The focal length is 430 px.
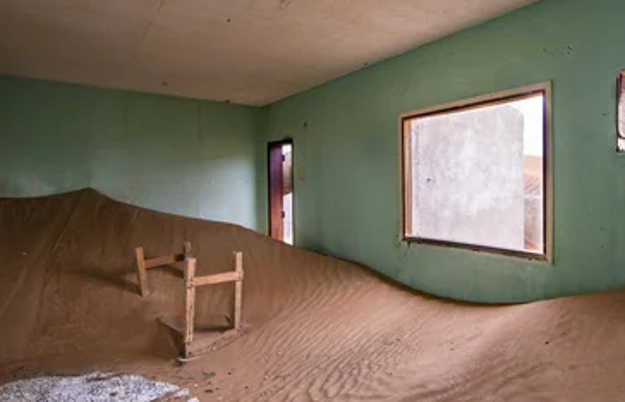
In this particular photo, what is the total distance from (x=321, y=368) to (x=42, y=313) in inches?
131

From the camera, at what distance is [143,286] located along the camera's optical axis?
5.41m

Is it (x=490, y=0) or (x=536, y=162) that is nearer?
(x=490, y=0)

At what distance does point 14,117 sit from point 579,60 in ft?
26.2

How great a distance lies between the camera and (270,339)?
4.50 meters

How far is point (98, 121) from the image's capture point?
8.02 meters

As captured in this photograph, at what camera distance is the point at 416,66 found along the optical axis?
17.1ft

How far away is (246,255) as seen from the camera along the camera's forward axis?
652 cm

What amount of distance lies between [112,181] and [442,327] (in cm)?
653

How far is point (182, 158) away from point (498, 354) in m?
7.22

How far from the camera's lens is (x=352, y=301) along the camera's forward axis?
16.9 feet

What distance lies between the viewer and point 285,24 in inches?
180

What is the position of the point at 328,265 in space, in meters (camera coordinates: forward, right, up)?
(6.24, 0.28, -0.93)

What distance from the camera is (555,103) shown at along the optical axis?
3.60 metres

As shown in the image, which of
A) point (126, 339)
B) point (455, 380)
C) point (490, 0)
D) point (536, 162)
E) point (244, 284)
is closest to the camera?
point (455, 380)

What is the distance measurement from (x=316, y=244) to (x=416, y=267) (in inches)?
96.7

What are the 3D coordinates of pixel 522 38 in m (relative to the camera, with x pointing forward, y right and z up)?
(3.87, 2.04, 1.57)

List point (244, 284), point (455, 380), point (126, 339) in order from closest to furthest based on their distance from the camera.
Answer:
1. point (455, 380)
2. point (126, 339)
3. point (244, 284)

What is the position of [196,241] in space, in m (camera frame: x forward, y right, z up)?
(6.76, -1.68, -0.60)

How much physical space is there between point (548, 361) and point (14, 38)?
6303 millimetres

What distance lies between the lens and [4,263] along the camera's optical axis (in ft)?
19.1

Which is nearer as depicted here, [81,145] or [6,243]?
[6,243]

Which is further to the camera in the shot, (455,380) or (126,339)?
(126,339)
